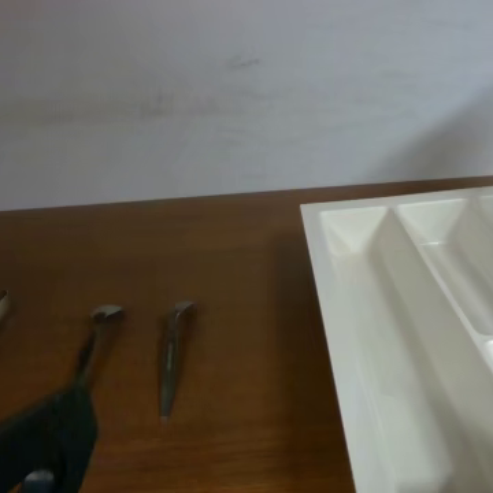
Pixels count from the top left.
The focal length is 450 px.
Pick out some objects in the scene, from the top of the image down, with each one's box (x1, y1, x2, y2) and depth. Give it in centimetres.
1. metal spoon: [160, 301, 194, 420]; 33.3 cm
2. metal spoon: [75, 304, 125, 386]; 39.4 cm

